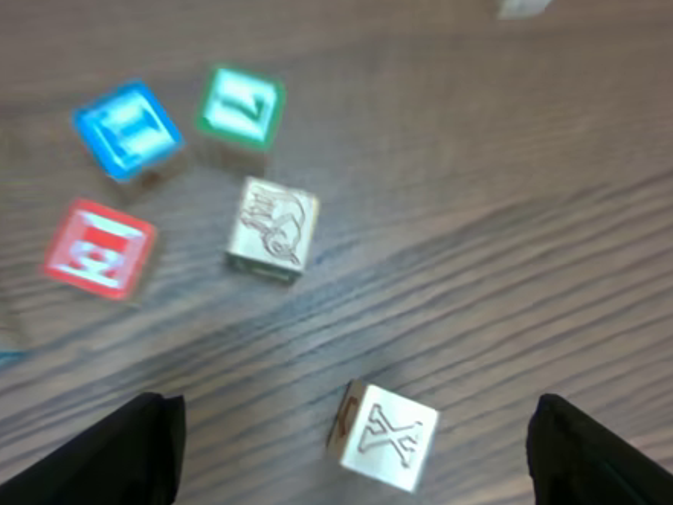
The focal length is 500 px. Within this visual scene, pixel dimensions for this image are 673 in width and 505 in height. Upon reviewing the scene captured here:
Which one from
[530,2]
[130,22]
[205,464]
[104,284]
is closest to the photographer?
[104,284]

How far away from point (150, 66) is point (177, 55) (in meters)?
0.014

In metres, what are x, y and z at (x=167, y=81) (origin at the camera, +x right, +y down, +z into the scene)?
(-0.077, -0.078, 0.226)

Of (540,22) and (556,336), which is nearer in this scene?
(556,336)

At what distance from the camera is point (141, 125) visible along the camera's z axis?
18.8 centimetres

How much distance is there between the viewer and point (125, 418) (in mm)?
83

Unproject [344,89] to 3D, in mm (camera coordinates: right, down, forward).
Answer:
(4, -80, 241)

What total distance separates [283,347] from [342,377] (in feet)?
0.094

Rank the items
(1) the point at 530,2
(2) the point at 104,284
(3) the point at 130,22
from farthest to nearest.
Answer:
(1) the point at 530,2, (3) the point at 130,22, (2) the point at 104,284

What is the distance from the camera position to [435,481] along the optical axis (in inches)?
8.34

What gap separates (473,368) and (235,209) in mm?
128

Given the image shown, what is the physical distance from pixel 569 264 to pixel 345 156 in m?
0.123

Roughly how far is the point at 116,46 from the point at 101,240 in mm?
103

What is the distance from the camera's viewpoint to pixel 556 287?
240 millimetres

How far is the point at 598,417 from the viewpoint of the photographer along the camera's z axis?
230 millimetres

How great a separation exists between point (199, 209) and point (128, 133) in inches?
1.73

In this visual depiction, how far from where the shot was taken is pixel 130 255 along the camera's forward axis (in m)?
0.178

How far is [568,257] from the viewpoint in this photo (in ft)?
0.802

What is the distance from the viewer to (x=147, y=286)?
20.6cm

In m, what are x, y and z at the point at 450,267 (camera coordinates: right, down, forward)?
(0.054, 0.007, 0.232)

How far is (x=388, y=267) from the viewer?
227 mm

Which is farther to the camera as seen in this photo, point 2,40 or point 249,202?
point 2,40

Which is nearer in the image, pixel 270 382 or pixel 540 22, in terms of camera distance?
pixel 270 382
